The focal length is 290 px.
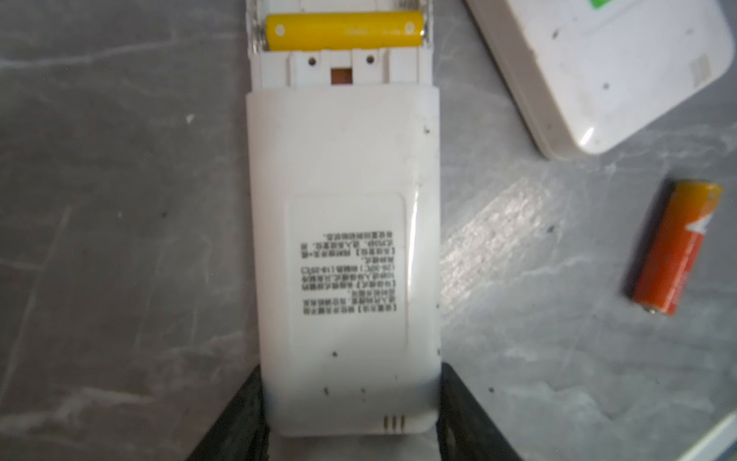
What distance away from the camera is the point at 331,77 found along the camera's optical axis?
0.079m

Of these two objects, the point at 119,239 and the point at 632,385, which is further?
the point at 632,385

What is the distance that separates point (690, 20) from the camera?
0.279 feet

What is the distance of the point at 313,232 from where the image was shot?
7.7 centimetres

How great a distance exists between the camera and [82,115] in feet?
0.274

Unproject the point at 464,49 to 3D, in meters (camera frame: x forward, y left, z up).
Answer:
(0.095, -0.031, 0.056)

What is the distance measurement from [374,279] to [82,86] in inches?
4.13

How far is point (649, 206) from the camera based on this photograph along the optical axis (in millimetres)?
108

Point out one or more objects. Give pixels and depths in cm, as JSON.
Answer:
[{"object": "yellow battery", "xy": [344, 31], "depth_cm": 7.6}, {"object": "white remote", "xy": [344, 231], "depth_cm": 7.7}]

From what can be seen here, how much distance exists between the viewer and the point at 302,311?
7.9 cm

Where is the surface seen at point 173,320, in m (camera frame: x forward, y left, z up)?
(0.093, 0.064, -0.027)

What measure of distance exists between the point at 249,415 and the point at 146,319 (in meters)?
0.051

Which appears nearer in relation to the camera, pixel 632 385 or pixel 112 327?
pixel 112 327

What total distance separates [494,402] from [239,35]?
0.144 metres

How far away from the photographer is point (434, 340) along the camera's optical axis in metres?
0.085

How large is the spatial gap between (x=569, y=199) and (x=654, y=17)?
51 millimetres

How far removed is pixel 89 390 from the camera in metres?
0.093
